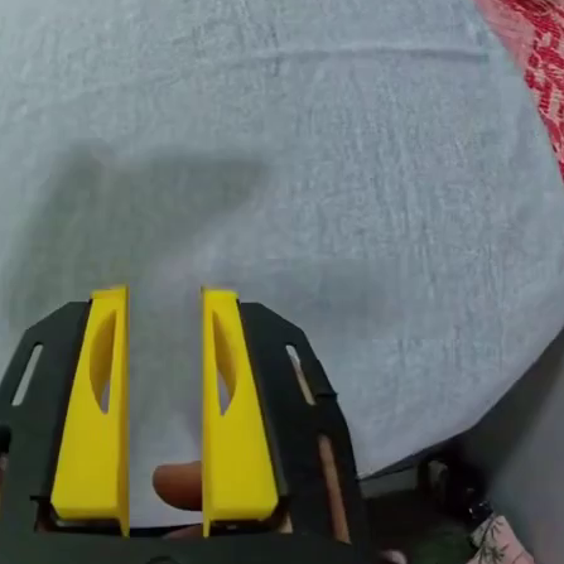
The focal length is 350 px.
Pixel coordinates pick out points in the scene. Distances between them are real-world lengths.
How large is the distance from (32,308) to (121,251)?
0.096 m

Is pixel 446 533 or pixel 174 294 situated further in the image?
pixel 446 533

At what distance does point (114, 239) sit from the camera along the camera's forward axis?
251 mm

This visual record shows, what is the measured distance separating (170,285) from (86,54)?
0.251m

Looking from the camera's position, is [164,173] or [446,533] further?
[446,533]

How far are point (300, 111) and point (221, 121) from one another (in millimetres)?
65

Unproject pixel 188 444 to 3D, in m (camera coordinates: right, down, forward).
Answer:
(-0.065, 0.123, 0.241)

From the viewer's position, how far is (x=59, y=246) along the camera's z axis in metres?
0.247

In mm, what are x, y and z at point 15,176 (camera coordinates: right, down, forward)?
(-236, -105, 250)

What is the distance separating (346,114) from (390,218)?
91mm

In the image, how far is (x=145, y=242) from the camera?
25.3 cm

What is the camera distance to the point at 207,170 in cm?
26.2

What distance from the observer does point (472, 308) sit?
269mm

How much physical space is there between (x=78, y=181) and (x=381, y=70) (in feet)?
0.925

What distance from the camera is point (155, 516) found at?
23.2cm

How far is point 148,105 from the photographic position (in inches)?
10.43

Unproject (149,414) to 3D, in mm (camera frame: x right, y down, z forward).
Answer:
(-97, 101, 240)

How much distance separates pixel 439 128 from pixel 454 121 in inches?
0.77

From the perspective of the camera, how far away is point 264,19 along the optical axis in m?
0.283

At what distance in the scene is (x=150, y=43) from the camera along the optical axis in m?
0.272
